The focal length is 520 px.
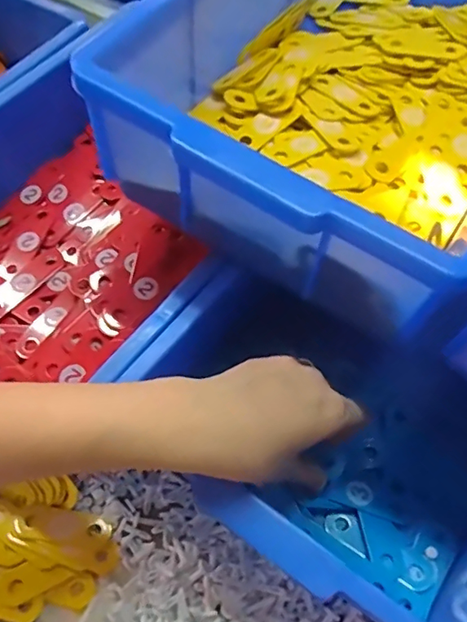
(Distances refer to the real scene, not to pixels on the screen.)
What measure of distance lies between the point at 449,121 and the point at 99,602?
0.410 meters

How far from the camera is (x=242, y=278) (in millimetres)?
351

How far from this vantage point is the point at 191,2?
35.0 centimetres

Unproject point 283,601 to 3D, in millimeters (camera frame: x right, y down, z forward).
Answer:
(31, 182, 302)

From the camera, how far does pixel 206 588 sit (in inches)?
12.18

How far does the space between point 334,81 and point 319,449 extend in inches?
11.51

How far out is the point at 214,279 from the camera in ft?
1.147

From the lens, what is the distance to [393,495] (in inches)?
13.64

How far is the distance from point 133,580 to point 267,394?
17.0cm

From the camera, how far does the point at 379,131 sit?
0.409 m

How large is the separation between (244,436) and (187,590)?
5.71 inches

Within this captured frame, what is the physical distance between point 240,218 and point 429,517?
0.236 meters

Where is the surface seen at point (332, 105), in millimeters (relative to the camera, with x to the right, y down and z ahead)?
(74, -149, 402)

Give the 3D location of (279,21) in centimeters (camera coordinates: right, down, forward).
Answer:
(3.9, -23.4, 45.6)

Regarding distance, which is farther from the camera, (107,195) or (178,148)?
(107,195)

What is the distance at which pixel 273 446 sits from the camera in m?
0.254

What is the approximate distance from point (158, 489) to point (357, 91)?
34.0 cm

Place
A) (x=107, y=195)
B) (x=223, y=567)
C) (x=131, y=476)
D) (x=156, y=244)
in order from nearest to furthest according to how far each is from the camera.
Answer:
(x=223, y=567) < (x=131, y=476) < (x=156, y=244) < (x=107, y=195)

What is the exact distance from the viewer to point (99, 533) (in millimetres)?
341

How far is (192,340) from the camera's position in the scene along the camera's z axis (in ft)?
1.114

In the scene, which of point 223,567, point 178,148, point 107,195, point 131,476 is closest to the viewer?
point 178,148
